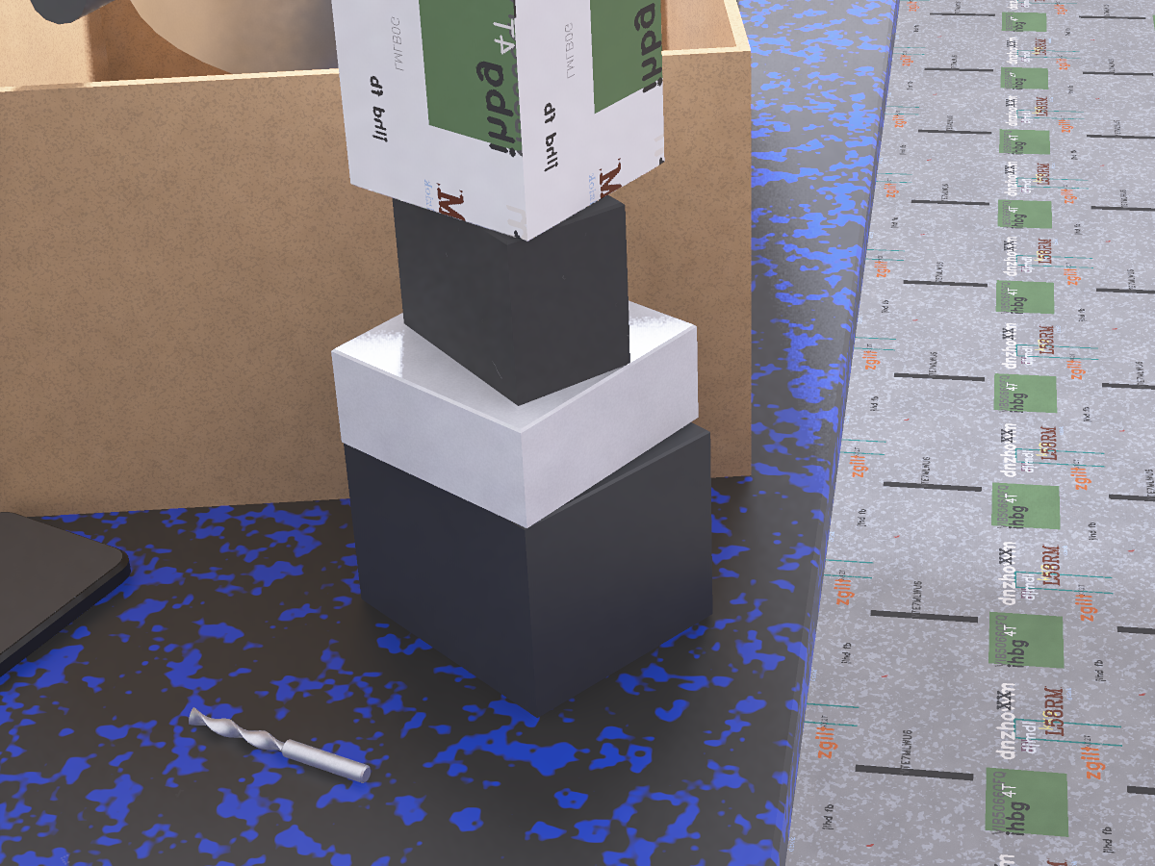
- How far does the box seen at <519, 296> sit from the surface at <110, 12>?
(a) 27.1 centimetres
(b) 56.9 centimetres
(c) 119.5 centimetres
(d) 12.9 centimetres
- b
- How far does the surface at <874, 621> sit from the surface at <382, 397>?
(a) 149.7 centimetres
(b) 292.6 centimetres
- a
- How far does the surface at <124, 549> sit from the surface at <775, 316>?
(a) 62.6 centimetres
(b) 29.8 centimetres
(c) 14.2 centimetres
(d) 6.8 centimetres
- b
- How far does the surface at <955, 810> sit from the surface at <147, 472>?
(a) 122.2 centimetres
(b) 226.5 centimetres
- a
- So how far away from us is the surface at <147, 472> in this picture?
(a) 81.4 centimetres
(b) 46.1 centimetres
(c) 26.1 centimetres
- a
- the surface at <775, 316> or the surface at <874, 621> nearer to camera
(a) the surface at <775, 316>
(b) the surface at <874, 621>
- a
